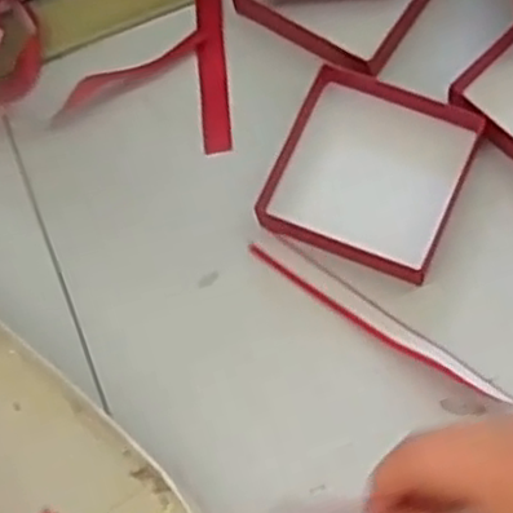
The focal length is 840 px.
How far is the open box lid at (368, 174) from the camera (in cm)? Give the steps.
Opposite edges: (285, 140), (455, 202)
Physical span ≈ 9.2 cm
Apparent span = √((455 - 285)² + (202 - 140)²) = 181 px
Distance = focal length · physical span / apparent span = 840 · 9.2 / 181 = 42.7 cm
